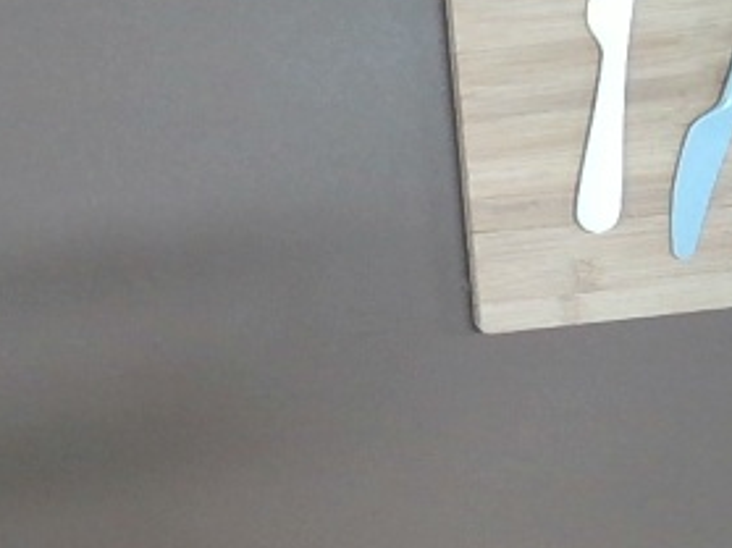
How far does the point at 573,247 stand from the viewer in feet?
1.790

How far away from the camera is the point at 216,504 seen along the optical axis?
22.10 inches

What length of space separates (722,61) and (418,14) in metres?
0.157

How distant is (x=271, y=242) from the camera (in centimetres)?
54.4

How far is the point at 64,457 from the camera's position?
0.551 meters

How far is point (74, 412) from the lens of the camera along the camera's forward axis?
54.8 cm

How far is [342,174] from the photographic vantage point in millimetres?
542

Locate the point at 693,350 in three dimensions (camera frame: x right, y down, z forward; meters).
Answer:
(0.177, 0.042, 0.570)

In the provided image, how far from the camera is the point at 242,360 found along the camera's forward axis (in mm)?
551

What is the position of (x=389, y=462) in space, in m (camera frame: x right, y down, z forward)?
(0.012, 0.105, 0.565)

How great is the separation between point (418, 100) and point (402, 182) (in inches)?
1.70

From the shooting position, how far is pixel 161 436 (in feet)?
1.816

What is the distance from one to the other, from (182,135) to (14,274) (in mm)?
118

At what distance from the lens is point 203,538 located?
1.848 feet

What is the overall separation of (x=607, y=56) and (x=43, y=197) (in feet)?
0.992

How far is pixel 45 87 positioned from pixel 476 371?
0.276 m

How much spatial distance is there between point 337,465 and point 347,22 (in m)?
0.239

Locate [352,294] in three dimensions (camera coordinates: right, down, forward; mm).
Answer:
(-8, 12, 551)
